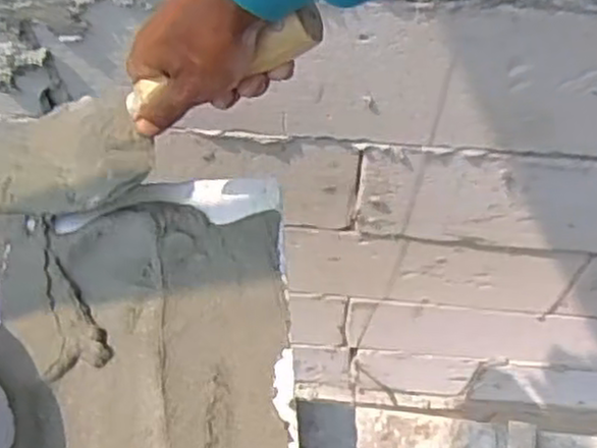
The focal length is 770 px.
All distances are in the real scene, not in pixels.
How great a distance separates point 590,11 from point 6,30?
495 mm

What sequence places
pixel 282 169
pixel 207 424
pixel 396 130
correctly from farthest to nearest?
pixel 282 169 > pixel 396 130 > pixel 207 424

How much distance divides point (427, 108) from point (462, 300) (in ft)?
1.467

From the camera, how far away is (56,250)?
20.64 inches

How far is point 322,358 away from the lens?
1.337 meters

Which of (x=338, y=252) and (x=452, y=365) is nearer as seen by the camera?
(x=338, y=252)

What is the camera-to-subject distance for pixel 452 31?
25.45 inches

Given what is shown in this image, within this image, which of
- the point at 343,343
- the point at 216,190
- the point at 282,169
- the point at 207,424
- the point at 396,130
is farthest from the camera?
the point at 343,343

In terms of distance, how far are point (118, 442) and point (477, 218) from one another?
1.858ft

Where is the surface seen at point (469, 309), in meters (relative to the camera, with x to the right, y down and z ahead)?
(0.251, 0.125, 1.133)

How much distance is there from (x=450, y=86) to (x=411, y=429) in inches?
12.70

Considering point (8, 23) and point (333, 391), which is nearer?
point (8, 23)

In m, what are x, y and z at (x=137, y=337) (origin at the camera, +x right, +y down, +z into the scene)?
(-0.105, 0.074, 0.497)

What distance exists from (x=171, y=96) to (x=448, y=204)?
513 mm

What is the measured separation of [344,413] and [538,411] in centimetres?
102.7

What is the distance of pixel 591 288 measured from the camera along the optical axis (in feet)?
3.391

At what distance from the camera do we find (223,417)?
474 mm

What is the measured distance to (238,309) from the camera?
510 millimetres

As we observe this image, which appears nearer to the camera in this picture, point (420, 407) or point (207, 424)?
point (207, 424)

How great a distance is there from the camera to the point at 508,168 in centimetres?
81.6

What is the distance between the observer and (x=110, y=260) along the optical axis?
52.3cm

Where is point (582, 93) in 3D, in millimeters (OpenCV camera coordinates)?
(257, -118, 705)

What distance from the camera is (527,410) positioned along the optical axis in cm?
146.8
